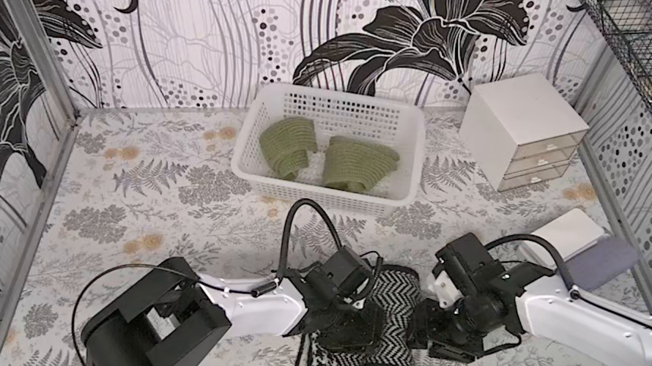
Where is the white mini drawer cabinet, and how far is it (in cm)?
(521, 131), 99.9 cm
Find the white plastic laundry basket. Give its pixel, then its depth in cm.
(370, 148), 105.3 cm
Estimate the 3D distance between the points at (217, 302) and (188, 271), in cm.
4.2
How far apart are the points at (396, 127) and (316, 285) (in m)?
0.491
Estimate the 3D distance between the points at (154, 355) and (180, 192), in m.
0.625
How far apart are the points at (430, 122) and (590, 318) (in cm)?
71.9
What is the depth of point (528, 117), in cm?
103.1
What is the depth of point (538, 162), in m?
1.047
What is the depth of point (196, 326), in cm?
49.3
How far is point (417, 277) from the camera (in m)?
0.918
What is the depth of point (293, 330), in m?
0.661
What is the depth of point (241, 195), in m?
1.089
